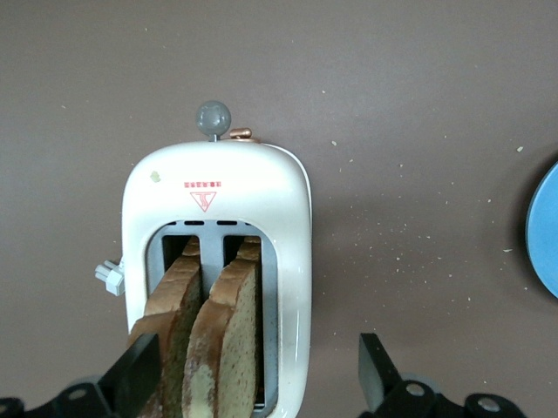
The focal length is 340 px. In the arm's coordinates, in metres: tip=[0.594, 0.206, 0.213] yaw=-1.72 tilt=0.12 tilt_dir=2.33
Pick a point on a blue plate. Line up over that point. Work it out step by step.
Blue plate: at (541, 231)
Where the gripper would land: (273, 289)
Gap right in the image: about 0.271 m
Gap up in the image: about 0.002 m
Image right, in the arm's axes = (cos(yaw), sin(yaw)) = (cos(-1.72), sin(-1.72)) = (-0.149, -0.989)
Image up, in the arm's axes = (-sin(yaw), cos(yaw)) = (0.989, -0.149)
Move = gap right * image right + gap up * image up = 0.271 * (-0.149, -0.989) + 0.002 * (0.989, -0.149) = (-0.038, -0.268) m
New position = tip + move = (0.594, 0.206) + (-0.038, -0.268) = (0.556, -0.062) m
Distance to move = sqrt((-0.038)^2 + (-0.268)^2) = 0.271 m
Lined up before the move (within 0.02 m)? 0.271 >= 0.02, so no
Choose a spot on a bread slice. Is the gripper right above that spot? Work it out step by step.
Bread slice: at (220, 387)
Where the gripper would land: (273, 289)
Gap right in the image: about -0.019 m
Gap up in the image: about -0.022 m
Image right, in the arm's axes = (cos(yaw), sin(yaw)) = (cos(-1.72), sin(-1.72)) = (-0.149, -0.989)
Image up, in the arm's axes = (-sin(yaw), cos(yaw)) = (0.989, -0.149)
Move = gap right * image right + gap up * image up = -0.019 * (-0.149, -0.989) + (-0.022) * (0.989, -0.149) = (-0.019, 0.022) m
New position = tip + move = (0.594, 0.206) + (-0.019, 0.022) = (0.575, 0.228) m
Distance to move = sqrt((-0.019)^2 + 0.022^2) = 0.029 m
Lined up (within 0.02 m)? 0.029 >= 0.02, so no
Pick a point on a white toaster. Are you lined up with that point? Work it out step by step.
White toaster: at (218, 191)
Where the gripper would land: (273, 289)
Gap right in the image: about -0.033 m
Gap up in the image: about 0.066 m
Image right, in the arm's axes = (cos(yaw), sin(yaw)) = (cos(-1.72), sin(-1.72)) = (-0.149, -0.989)
Image up, in the arm's axes = (-sin(yaw), cos(yaw)) = (0.989, -0.149)
Move = gap right * image right + gap up * image up = -0.033 * (-0.149, -0.989) + 0.066 * (0.989, -0.149) = (0.070, 0.023) m
New position = tip + move = (0.594, 0.206) + (0.070, 0.023) = (0.664, 0.229) m
Distance to move = sqrt(0.070^2 + 0.023^2) = 0.074 m
Lined up (within 0.02 m)? 0.074 >= 0.02, so no
